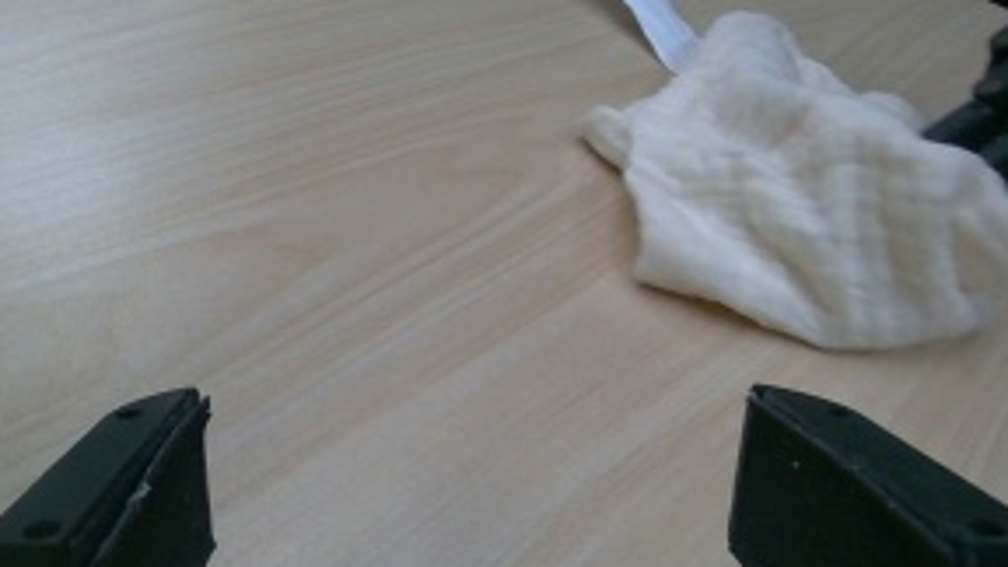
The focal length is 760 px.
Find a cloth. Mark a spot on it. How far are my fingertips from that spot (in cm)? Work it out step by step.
Where the fingertips would meet: pixel (464, 435), depth ≈ 11.4 cm
Cloth: pixel (820, 211), depth ≈ 21.8 cm
Forward = object depth - fingertip depth = 21.8 - 11.4 = 10.4 cm
Right of the fingertips ≈ 11.2 cm
Down from the fingertips ≈ -5.8 cm
Distance = √(forward² + right² + down²) = √(10.4² + 11.2² + (-5.8)²) = 16.3 cm
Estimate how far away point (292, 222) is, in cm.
21.2
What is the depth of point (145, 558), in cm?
7.8
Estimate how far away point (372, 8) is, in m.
0.307
